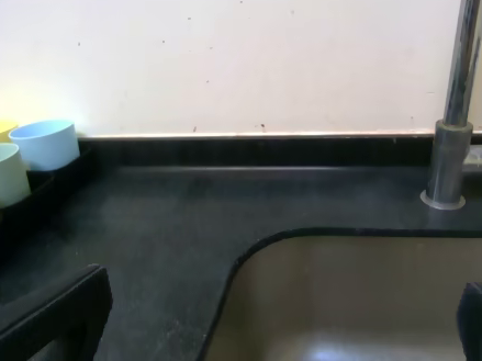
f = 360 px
the black tray at <20, 218> offset from gripper (L/R) ... left 28.8 centimetres
the faucet at <459, 158> offset from gripper (L/R) ... right 18.1 centimetres
the faucet at <459, 158> offset from the fingertips along pointing direction ... 27.3 centimetres
forward reach from the gripper tips to the black tray at <20, 218> ... 23.6 centimetres
